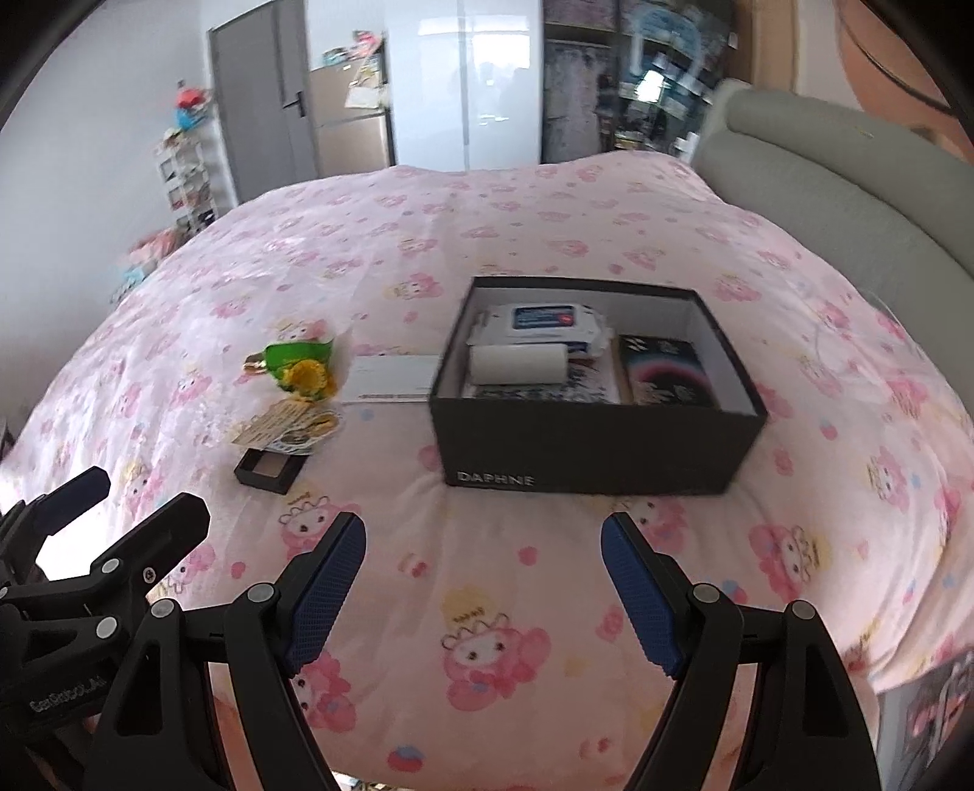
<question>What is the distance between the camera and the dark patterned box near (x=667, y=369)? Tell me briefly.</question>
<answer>Depth: 40.7 cm.</answer>
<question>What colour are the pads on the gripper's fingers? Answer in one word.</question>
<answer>Blue</answer>
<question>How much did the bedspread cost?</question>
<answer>I can't tell from the photo what the bedspread cost.</answer>
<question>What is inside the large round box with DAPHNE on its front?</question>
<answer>The box marked DAPHNE is rectangular, not round, and it holds a white roll, a white packet and a dark box, among other things.</answer>
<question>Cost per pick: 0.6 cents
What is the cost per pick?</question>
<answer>0.6 cents</answer>
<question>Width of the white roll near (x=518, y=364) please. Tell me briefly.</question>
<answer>About 4.3 cm across.</answer>
